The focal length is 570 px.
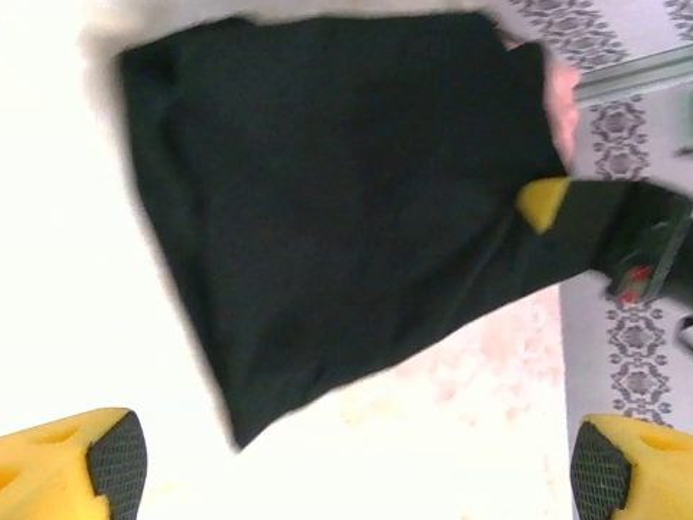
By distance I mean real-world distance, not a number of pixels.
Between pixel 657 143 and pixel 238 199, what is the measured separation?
0.66 m

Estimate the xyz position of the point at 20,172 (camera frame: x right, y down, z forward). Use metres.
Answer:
(-0.145, -0.039, 0.250)

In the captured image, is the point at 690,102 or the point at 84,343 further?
the point at 690,102

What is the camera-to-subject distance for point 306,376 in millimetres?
342

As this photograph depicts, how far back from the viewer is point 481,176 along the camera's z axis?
1.185ft

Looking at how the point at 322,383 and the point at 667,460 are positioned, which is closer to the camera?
the point at 667,460

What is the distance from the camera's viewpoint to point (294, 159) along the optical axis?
0.33m

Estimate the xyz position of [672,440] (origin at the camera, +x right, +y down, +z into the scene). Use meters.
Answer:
(0.046, 0.026, 0.080)

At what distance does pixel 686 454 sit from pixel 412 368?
0.40 m

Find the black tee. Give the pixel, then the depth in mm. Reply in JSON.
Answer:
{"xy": [334, 199], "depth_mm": 342}

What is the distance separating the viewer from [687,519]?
0.07 meters

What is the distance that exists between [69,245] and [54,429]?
20.3 cm

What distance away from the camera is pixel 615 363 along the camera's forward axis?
0.75 metres

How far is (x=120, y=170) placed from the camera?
28.7cm

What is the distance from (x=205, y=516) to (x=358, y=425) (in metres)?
0.13

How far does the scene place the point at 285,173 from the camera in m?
0.33

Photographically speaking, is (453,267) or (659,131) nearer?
(453,267)

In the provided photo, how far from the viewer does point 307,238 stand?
0.33 metres
